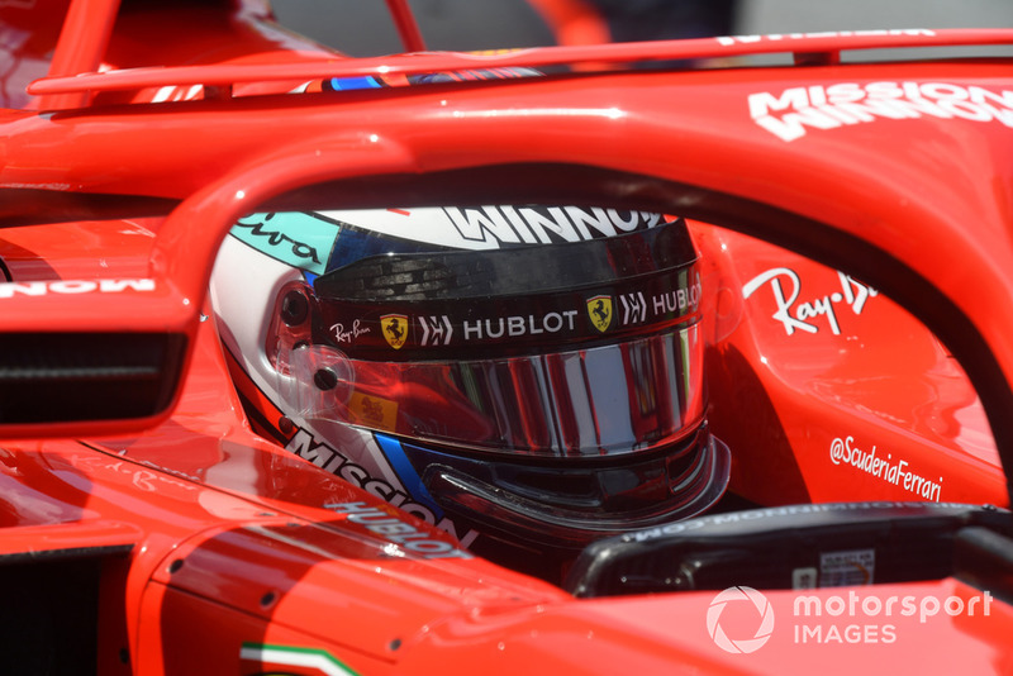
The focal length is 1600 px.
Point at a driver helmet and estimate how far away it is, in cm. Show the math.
Location: (481, 365)
Opposite edges: (212, 293), (724, 448)
Size in pixels = sqrt((724 - 212)**2 + (448 - 293)**2) = 535 px
True size ~ 31.8 cm
Depth = focal length * true size / size in pixels = 1600 * 31.8 / 535 = 95.1 cm
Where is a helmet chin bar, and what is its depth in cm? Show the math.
Location: (581, 493)
Opposite edges: (437, 500), (726, 482)
Size in pixels = sqrt((726 - 437)**2 + (500 - 482)**2) = 290 px
True size ~ 17.2 cm
Depth = focal length * true size / size in pixels = 1600 * 17.2 / 290 = 94.9 cm
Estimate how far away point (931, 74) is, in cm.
71.3
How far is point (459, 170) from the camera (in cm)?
69.6
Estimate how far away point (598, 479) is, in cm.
95.7
